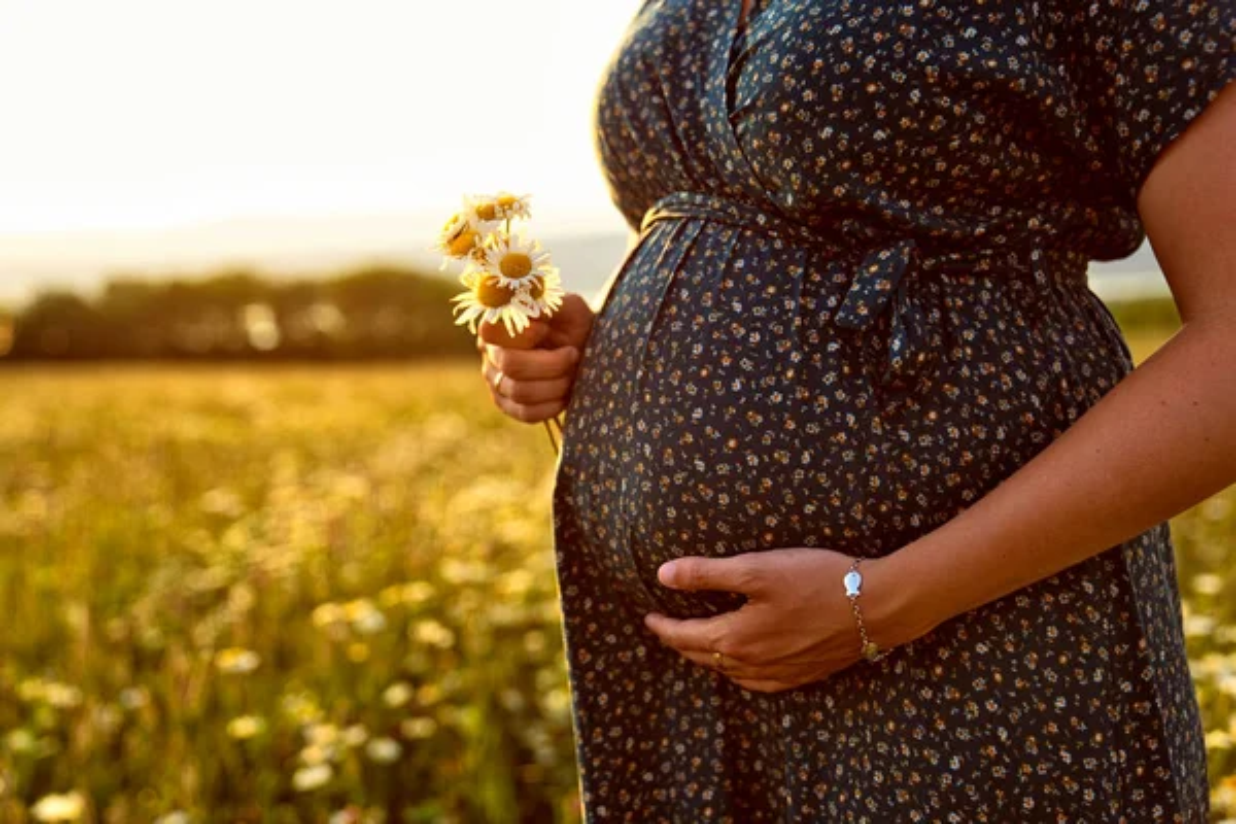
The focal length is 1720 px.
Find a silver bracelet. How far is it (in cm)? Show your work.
Pixel: (853, 598)
Edge pixels: (851, 563), (872, 660)
Apparent span = √((872 − 851)² + (660 − 563)²) = 99 px
Physical span ≈ 6.1 cm
Distance from the camera = focal length × physical span ÷ apparent span = 1720 × 6.1 ÷ 99 = 106.0 cm
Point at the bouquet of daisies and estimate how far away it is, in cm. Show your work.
Pixel: (501, 270)
Edge pixels: (472, 196), (557, 450)
Apparent span = √((557 − 472)² + (450 − 196)²) = 268 px
Physical span ≈ 18.4 cm
Distance from the camera = focal length × physical span ÷ apparent span = 1720 × 18.4 ÷ 268 = 118.1 cm
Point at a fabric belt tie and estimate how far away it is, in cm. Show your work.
Pixel: (888, 275)
Edge pixels: (645, 221), (1086, 283)
Apparent span = √((1086 − 645)² + (283 − 221)²) = 445 px
Physical span ≈ 28.0 cm
Distance from the camera = focal length × physical span ÷ apparent span = 1720 × 28.0 ÷ 445 = 108.2 cm
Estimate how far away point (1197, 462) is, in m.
0.98
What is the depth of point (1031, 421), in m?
1.07
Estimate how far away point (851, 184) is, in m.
1.08
